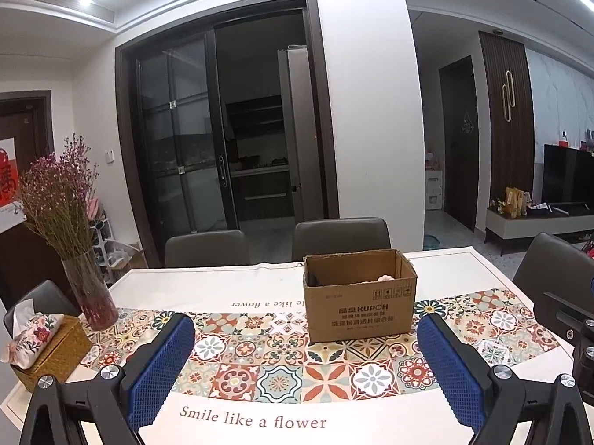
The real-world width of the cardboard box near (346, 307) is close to 0.227 meters.
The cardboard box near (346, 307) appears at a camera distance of 0.534 meters.
